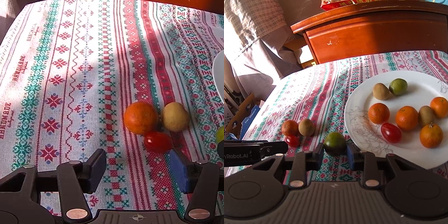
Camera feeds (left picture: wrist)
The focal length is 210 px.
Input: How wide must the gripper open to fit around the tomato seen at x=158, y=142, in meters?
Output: Best guess: 0.027 meters.
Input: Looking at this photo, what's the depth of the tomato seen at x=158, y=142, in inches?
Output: Close to 7.3 inches.
